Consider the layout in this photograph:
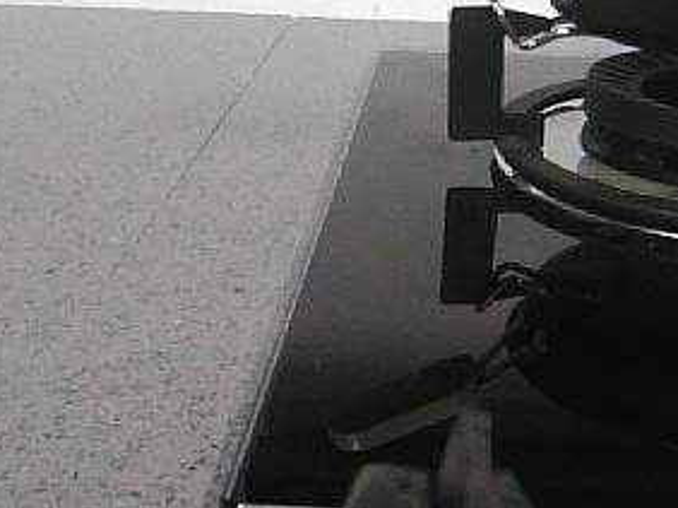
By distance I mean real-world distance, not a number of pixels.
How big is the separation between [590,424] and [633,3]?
15.1 cm

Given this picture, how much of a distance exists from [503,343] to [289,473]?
85 mm

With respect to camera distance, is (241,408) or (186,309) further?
(186,309)

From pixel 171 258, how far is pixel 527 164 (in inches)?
5.19

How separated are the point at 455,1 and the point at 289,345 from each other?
437mm

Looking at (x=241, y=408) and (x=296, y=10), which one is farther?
(x=296, y=10)

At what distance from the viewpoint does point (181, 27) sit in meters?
0.698

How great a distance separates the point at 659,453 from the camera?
0.898 ft

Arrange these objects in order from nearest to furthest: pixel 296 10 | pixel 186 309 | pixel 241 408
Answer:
pixel 241 408 → pixel 186 309 → pixel 296 10

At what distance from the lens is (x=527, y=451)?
276mm

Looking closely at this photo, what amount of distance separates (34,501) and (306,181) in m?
0.217

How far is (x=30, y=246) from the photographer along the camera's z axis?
15.76 inches

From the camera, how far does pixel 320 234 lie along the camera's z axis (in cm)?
40.1

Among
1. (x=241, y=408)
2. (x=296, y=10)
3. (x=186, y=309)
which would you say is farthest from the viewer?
(x=296, y=10)

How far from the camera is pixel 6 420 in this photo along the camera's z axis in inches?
11.76

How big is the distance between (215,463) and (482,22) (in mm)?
211

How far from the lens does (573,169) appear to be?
42.9 centimetres

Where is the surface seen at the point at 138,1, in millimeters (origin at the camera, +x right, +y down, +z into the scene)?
(-121, -154, 740)

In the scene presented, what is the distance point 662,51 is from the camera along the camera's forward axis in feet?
1.240

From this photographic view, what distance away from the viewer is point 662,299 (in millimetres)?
349

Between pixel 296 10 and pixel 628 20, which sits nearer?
pixel 628 20

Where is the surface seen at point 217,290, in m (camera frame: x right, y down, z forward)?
(-0.037, 0.011, 0.367)

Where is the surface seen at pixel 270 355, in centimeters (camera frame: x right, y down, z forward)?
(-1.9, 2.8, 32.5)
